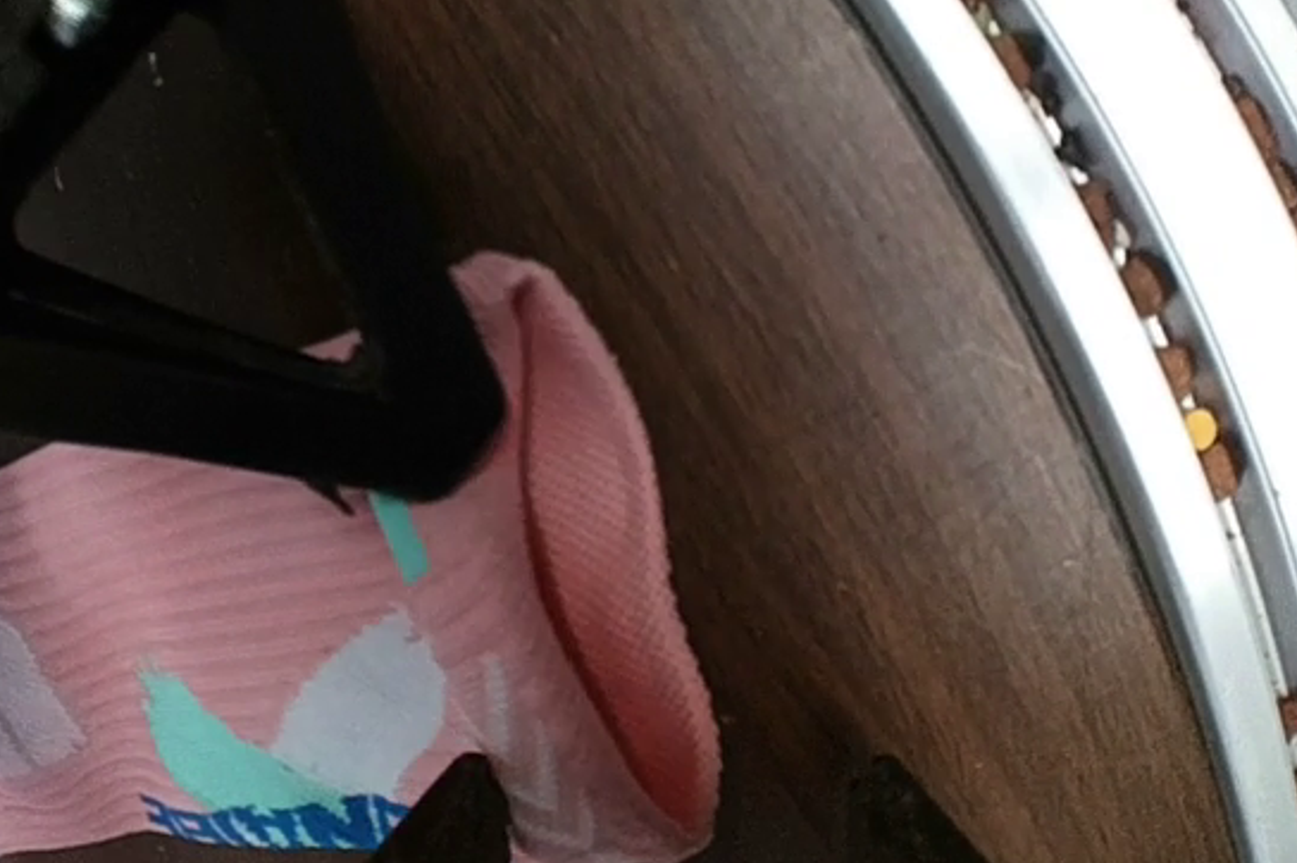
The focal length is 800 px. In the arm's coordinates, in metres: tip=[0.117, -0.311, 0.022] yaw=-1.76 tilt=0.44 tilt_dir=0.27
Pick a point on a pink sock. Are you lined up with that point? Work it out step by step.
Pink sock: at (134, 642)
Going straight down, the gripper lands at: (688, 764)
Error right in the picture ≈ -0.102 m
Error up in the picture ≈ 0.004 m
Picture right, in the arm's axes = (cos(yaw), sin(yaw)) = (cos(-1.76), sin(-1.76)) = (-0.188, -0.982)
Picture up, in the arm's axes = (-sin(yaw), cos(yaw)) = (0.982, -0.188)
Move = error right × picture right + error up × picture up = -0.102 × (-0.188, -0.982) + 0.004 × (0.982, -0.188) = (0.023, 0.099) m
New position = tip + move = (0.117, -0.311) + (0.023, 0.099) = (0.140, -0.212) m
Length of the move = √(0.023² + 0.099²) = 0.102 m
Lined up (within 0.02 m)? 0.102 ≥ 0.02, so no
